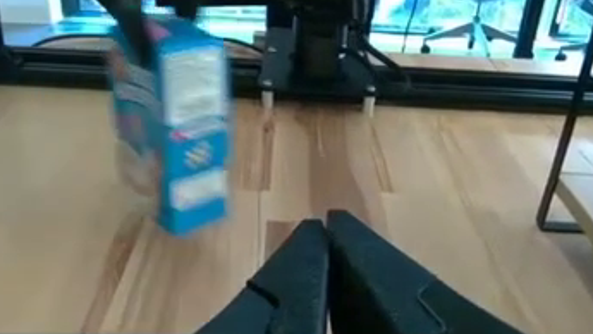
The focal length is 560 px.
The z-distance from the camera to the surface at (6, 281) is 34 centimetres.
Of the two, the surface at (468, 117) and the surface at (42, 229), the one nearest the camera is the surface at (42, 229).
The distance of the surface at (468, 117) from the surface at (6, 281) is about 46 centimetres.
The picture puts the surface at (585, 123) at a depth of 60 centimetres.
The distance separating the surface at (42, 229) and the surface at (585, 123) is roughly 54 centimetres.
Between the surface at (490, 248) and the surface at (394, 117), the lens is nearest to the surface at (490, 248).
The surface at (183, 272) lies at roughly 36 centimetres from the camera.
The distance of the surface at (183, 272) from the surface at (490, 248) is about 22 centimetres.
